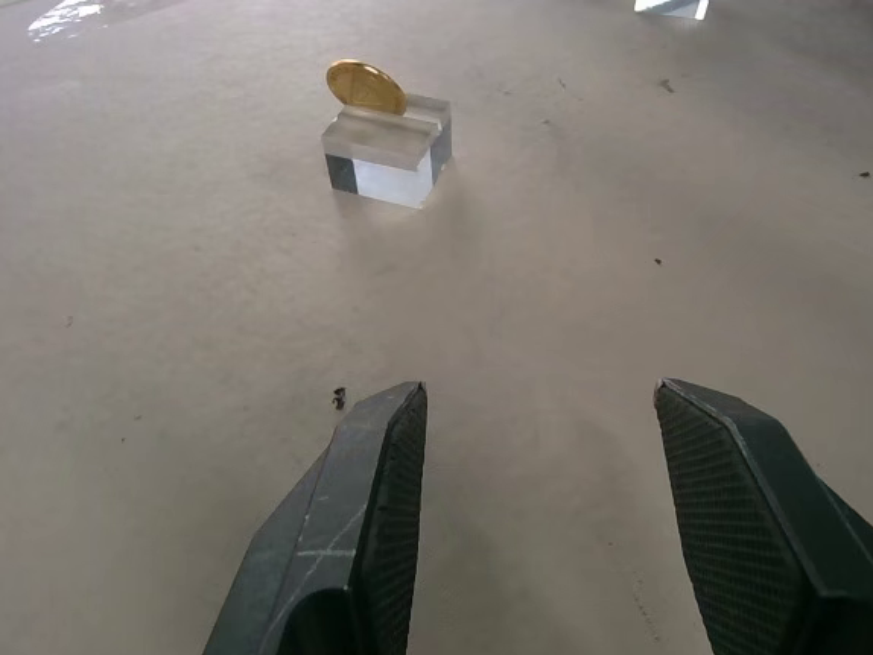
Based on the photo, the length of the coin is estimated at 2.1 centimetres.
